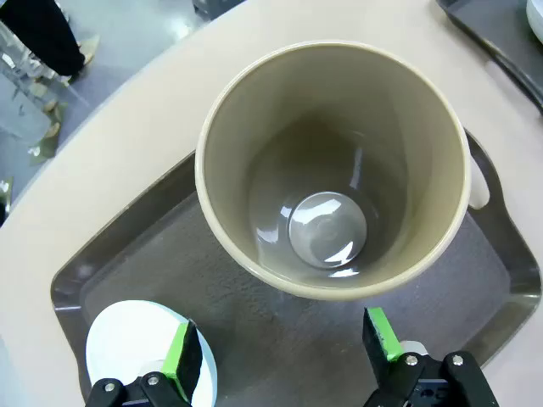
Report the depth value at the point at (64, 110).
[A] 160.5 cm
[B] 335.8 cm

[A] 160.5 cm

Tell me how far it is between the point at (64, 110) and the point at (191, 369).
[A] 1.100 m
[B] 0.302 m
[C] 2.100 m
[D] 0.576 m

[C] 2.100 m

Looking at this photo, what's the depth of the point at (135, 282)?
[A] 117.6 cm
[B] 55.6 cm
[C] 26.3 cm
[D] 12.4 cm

[C] 26.3 cm

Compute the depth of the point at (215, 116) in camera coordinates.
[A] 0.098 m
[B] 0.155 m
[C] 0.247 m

[A] 0.098 m

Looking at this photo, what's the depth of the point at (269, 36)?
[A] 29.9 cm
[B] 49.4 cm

[A] 29.9 cm

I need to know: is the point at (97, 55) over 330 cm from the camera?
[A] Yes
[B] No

[B] No

